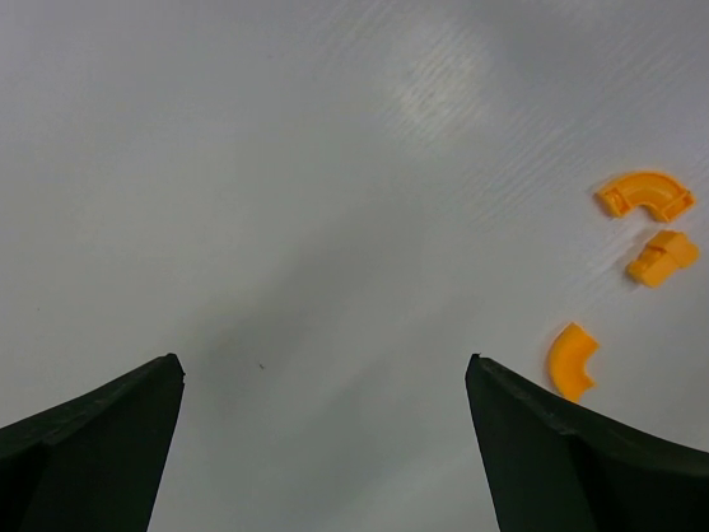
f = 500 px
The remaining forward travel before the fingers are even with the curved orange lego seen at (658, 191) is 11.2 cm.
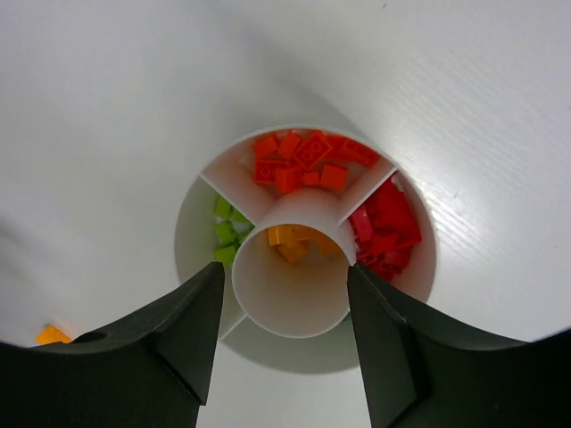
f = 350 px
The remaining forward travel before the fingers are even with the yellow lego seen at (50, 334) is 6.1 cm.
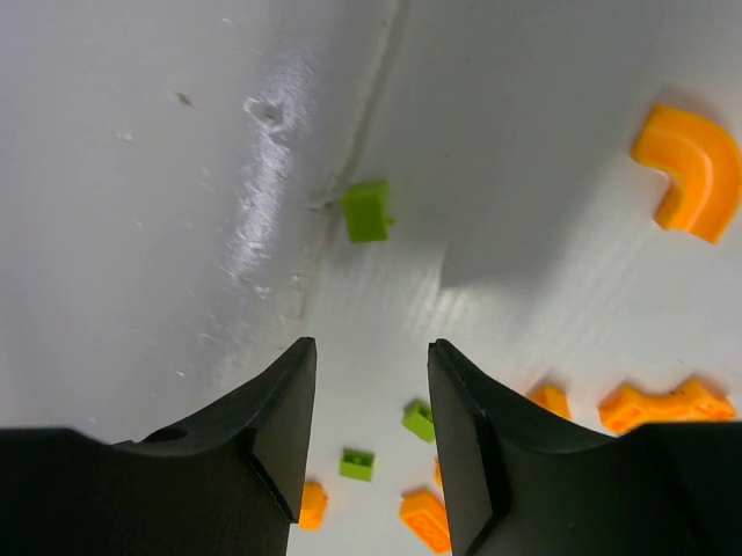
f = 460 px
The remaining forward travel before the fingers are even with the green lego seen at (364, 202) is 3.2 cm.
